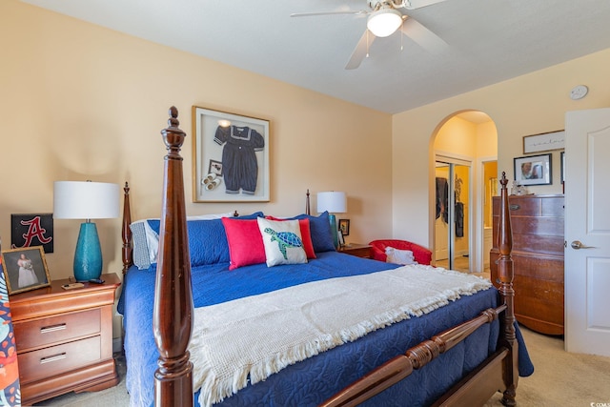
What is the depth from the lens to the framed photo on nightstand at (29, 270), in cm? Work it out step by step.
Edges: (20, 248), (29, 290)
True span parallel to the image plane ≈ 26.2 cm
Span in pixels = √((29 − 20)² + (290 − 248)²) = 43 px
Focal length ≈ 280 px
Depth = focal length × true span / span in pixels = 280 × 26.2 / 43 = 170.6 cm
